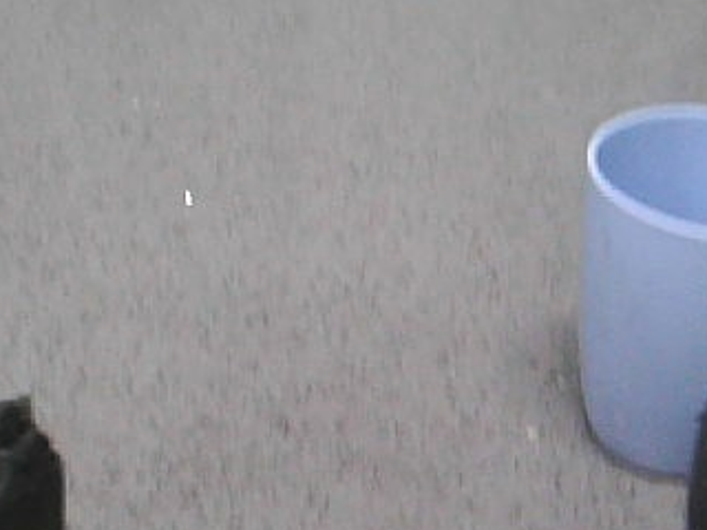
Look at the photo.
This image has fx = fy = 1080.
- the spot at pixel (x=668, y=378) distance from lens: 34 cm
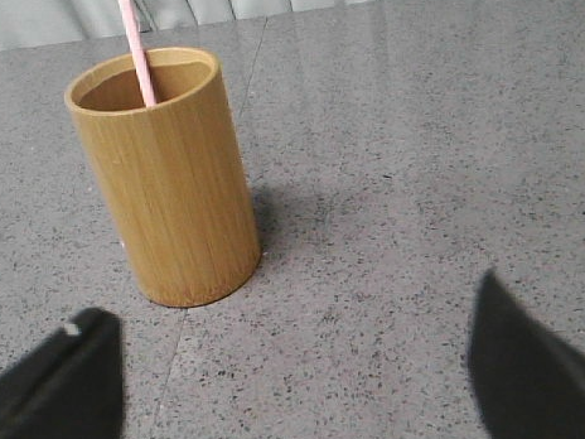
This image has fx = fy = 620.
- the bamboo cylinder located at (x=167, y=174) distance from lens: 31 cm
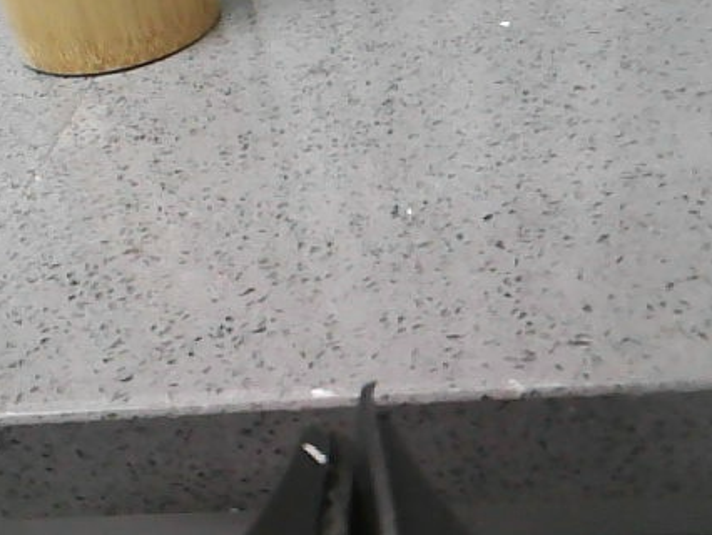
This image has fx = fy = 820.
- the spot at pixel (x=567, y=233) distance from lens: 20 cm
